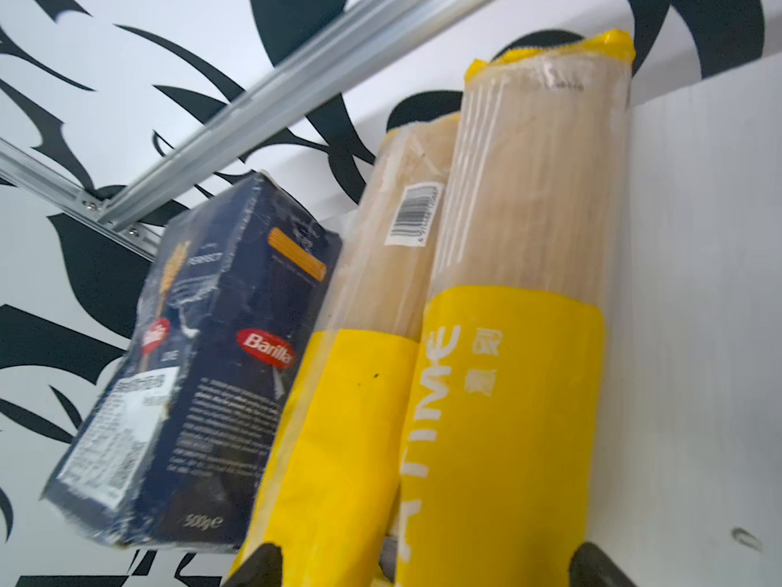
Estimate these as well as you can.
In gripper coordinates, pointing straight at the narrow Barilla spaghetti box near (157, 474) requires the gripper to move down.
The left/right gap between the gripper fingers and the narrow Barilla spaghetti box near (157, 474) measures 4.9 inches left.
